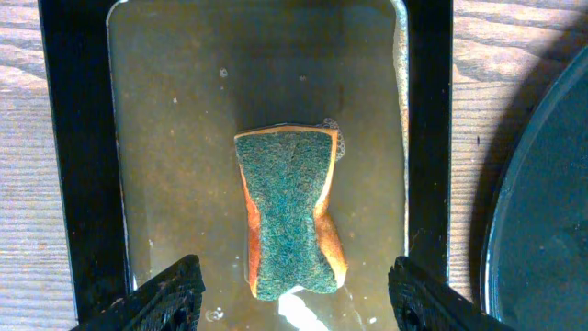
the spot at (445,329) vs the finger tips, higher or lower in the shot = lower
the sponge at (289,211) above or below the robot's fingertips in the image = above
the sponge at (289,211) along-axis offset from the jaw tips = 2.1 inches
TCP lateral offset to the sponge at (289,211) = 0.1 inches left
